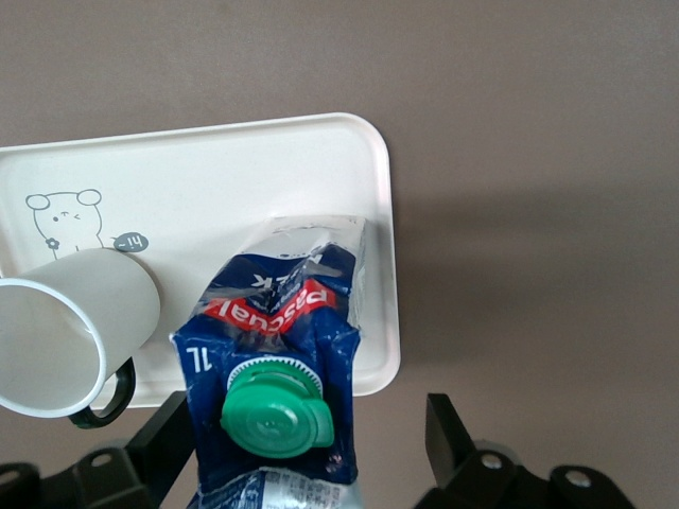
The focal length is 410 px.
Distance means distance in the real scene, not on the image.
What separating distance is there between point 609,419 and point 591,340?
79 millimetres

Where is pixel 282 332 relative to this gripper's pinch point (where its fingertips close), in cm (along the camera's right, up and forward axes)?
(-1.0, 3.2, -1.6)

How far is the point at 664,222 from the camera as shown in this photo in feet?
0.98

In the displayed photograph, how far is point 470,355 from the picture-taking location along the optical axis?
0.34m

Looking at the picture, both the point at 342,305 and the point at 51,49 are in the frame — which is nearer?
the point at 342,305

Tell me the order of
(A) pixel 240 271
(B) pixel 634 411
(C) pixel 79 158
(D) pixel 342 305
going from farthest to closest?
(B) pixel 634 411 → (C) pixel 79 158 → (A) pixel 240 271 → (D) pixel 342 305

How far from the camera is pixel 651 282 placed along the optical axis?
1.020 feet

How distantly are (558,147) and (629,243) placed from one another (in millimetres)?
93

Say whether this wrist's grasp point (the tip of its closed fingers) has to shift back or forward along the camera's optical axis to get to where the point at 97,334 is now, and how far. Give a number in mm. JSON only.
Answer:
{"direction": "forward", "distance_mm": 80}

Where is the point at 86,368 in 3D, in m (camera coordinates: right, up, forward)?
(-0.187, -0.082, 0.298)

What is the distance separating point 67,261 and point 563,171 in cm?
35.5

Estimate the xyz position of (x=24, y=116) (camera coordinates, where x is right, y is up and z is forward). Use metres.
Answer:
(-0.231, 0.102, 0.296)

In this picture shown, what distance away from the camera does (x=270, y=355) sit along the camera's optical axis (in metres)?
0.13

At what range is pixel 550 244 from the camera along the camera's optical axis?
0.31m

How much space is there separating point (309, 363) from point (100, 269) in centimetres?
22.1

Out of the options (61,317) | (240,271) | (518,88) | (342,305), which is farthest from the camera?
(61,317)

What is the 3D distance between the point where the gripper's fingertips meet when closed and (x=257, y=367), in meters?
0.05

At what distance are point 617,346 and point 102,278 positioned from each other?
0.39m

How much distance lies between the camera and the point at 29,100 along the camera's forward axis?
11.52 inches

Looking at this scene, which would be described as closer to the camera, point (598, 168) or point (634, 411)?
point (598, 168)

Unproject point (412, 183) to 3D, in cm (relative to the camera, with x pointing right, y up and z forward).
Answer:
(5.1, 5.2, 29.8)

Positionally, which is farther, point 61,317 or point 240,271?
point 61,317

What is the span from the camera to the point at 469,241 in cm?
30.8

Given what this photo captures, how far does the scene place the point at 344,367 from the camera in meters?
0.13

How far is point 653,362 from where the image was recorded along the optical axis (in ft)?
1.08

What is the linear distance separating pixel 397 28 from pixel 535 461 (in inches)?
14.64

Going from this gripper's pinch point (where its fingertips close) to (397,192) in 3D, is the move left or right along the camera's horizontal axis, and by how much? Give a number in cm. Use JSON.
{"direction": "right", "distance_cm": 5.1}
